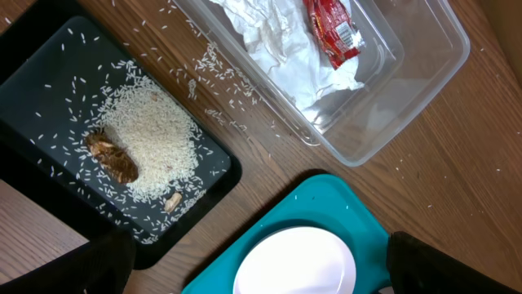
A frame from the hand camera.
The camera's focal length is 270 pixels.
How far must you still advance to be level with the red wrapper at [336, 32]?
About 27.3 cm.
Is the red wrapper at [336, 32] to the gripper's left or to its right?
Right.
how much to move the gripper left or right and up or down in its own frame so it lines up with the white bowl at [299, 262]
5.5 cm right and 25.3 cm down.
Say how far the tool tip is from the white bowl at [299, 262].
About 33.2 cm.
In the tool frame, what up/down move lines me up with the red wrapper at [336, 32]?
5.8 cm up.
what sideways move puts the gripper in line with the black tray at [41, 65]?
23.8 cm left.
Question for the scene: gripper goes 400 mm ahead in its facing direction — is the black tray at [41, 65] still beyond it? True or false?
False.
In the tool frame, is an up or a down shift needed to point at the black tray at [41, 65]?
Up.
